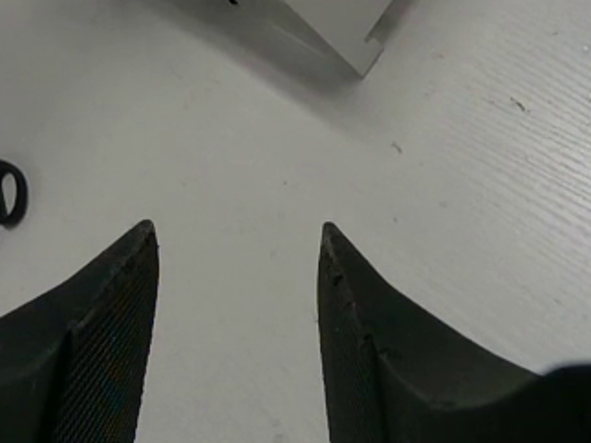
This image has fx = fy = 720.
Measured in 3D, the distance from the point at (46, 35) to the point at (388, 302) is 49 centimeters.
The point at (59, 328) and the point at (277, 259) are 29 centimeters apart.
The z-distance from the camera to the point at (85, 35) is 50 centimeters.
